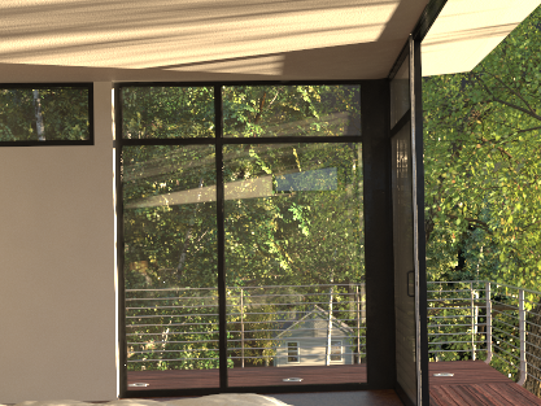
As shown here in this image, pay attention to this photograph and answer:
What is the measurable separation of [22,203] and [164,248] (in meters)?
1.13

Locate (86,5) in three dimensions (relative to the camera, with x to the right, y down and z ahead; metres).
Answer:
(-0.78, -0.84, 5.02)

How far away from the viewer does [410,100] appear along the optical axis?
287 inches

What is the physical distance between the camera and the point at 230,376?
9150mm

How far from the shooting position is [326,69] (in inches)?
321

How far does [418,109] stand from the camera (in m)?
7.36

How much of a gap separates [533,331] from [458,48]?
4.70 meters

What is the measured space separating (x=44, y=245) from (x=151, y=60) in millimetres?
2929

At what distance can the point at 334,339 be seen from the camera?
914 cm

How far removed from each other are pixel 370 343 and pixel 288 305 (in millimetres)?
717

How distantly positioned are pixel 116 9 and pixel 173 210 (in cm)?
412

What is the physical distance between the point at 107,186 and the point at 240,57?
8.05 ft

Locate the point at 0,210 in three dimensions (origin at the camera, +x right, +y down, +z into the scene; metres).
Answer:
(-2.06, 0.06, 9.13)

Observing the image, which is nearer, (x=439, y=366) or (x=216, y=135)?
(x=216, y=135)

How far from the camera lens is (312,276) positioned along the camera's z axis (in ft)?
30.1

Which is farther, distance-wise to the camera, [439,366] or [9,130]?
[439,366]

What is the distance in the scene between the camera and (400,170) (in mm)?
8186

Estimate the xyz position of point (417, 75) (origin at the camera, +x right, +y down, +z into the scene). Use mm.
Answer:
(949, -823, 7371)

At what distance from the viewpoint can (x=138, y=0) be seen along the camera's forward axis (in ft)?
16.7

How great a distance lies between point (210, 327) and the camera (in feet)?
30.1
